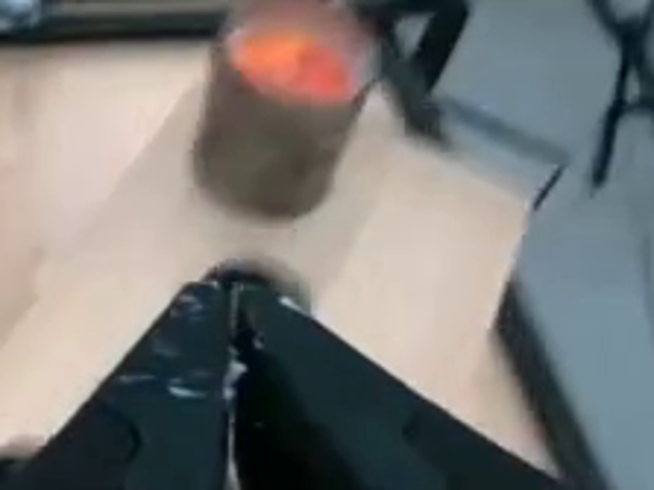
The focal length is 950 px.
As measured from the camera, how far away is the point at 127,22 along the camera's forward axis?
29.61 inches

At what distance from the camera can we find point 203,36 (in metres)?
0.78

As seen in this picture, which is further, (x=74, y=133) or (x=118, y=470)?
(x=74, y=133)

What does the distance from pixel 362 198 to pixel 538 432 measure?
0.21 meters

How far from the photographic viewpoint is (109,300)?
446mm

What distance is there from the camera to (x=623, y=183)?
204.5cm

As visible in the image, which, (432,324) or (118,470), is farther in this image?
(432,324)

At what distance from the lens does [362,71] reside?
0.47 m

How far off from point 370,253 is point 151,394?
42.8 cm

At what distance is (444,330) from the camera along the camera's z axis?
487 millimetres

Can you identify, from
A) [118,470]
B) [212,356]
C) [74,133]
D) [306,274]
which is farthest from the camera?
[74,133]

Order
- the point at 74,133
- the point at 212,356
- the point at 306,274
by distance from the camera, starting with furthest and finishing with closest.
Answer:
the point at 74,133
the point at 306,274
the point at 212,356

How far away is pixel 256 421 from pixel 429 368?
0.39 metres

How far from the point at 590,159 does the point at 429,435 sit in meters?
2.06

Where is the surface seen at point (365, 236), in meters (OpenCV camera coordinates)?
(0.017, -0.005, 0.509)

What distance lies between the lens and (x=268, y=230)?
49.5 centimetres

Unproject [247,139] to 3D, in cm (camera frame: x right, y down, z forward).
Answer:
(-4.0, -5.2, 46.8)

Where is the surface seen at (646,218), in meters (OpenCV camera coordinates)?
(0.597, -0.057, 1.996)

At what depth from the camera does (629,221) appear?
6.489ft

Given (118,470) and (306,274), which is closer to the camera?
(118,470)

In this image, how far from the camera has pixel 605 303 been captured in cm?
183.6

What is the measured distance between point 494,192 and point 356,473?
493mm
